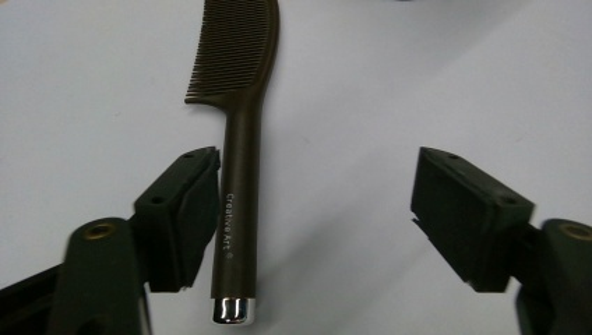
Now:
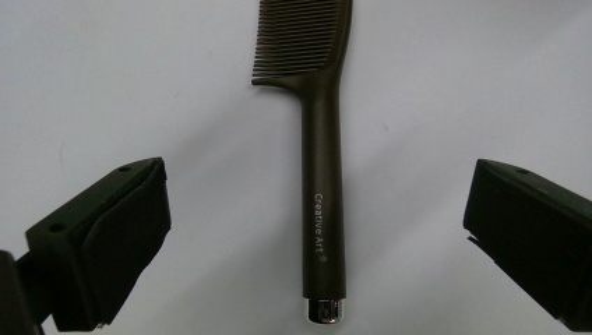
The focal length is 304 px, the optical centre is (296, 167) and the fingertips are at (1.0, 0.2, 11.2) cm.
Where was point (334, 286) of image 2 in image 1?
[241, 284]
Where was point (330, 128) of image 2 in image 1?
[248, 136]
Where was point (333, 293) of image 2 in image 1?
[238, 291]
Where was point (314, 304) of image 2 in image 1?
[219, 304]
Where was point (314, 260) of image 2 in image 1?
[222, 258]
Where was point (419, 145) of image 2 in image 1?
[338, 155]
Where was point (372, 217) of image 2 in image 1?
[290, 220]
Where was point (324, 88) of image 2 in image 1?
[247, 102]
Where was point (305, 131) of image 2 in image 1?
[225, 140]
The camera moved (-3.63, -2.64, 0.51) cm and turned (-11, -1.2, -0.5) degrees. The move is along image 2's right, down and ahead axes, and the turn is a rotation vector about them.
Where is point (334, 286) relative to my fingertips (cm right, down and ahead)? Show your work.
In image 1: (241, 284)
Lens distortion: small
Corrected for the turn = (241, 284) rotated by (11, 1.2, 0.5) degrees = (250, 220)
Disparity in x = 250 - 334 = -84 px
Pixels from centre = 250 - 296 = -46 px
Depth = (focal length · move right - pixels from centre · move ahead) / disparity = (304 · (-3.63) - (-46) · 0.51) / (-84) = (-1103.52 - (-23.46)) / (-84) = -1080.06 / (-84) = 12.9 cm
Right of the camera = (x - centre x) · depth / focal length = (334 - 296) · 12.9 / 304 = 1.6 cm
Down from the camera = (y - centre y) · depth / focal length = (286 - 167) · 12.9 / 304 = 5.0 cm
From the fingertips = (right, down, depth) - fingertips = (1.6, 5.0, 12.9) - (1.0, 0.2, 11.2) = (0.6, 4.8, 1.7) cm
Between the fingers? no
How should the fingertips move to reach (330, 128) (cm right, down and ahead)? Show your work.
In image 1: (248, 136)
Lens distortion: small
Corrected for the turn = (248, 136) rotated by (11, 1.2, 0.5) degrees = (253, 75)
Disparity in x = 253 - 330 = -77 px
Pixels from centre = 253 - 296 = -43 px
Depth = (focal length · move right - pixels from centre · move ahead) / disparity = (304 · (-3.63) - (-43) · 0.51) / (-77) = (-1103.52 - (-21.93)) / (-77) = -1081.59 / (-77) = 14.0 cm
Right of the camera = (x - centre x) · depth / focal length = (330 - 296) · 14.0 / 304 = 1.6 cm
Down from the camera = (y - centre y) · depth / focal length = (128 - 167) · 14.0 / 304 = -1.8 cm
From the fingertips = (right, down, depth) - fingertips = (1.6, -1.8, 14.0) - (1.0, 0.2, 11.2) = (0.6, -2.0, 2.8) cm
Between the fingers? no
